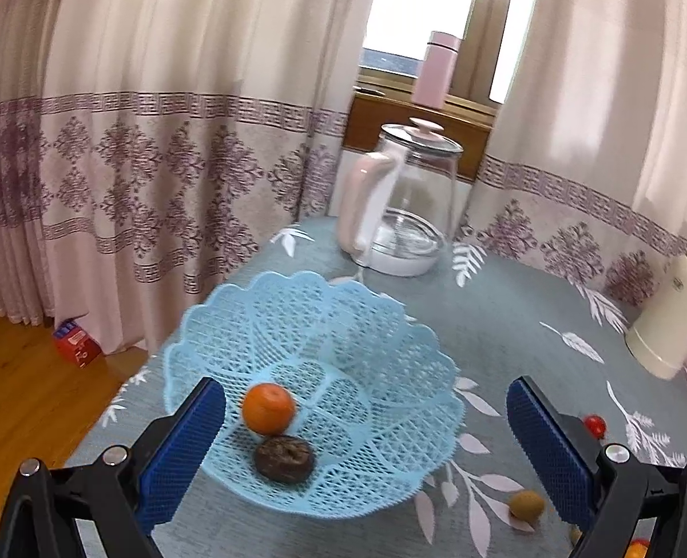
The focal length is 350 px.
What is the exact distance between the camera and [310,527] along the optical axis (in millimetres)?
186

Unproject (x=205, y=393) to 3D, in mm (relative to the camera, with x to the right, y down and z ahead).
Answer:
(-42, 35, 98)

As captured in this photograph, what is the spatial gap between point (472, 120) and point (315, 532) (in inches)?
26.73

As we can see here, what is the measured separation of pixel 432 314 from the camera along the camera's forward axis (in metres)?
0.414

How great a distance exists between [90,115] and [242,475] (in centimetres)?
93.9

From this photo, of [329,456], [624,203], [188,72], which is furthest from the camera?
[188,72]

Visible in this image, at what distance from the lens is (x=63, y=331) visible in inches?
39.50

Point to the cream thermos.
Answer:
(676, 322)

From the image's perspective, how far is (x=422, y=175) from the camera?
0.435 m

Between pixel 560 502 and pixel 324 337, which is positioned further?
pixel 324 337

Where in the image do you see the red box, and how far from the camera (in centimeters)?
(76,346), 97.9 centimeters

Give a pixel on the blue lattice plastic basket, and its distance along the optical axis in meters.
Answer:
(413,360), 0.296 meters

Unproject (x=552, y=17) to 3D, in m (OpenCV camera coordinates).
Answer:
(0.349, -0.453, 0.397)

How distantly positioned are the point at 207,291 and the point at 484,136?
697 millimetres

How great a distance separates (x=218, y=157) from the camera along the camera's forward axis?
67.9cm

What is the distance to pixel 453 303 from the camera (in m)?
0.444

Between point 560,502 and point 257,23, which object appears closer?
point 560,502

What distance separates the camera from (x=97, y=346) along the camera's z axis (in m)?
1.055

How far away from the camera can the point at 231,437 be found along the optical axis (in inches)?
8.82

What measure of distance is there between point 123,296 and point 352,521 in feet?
3.334
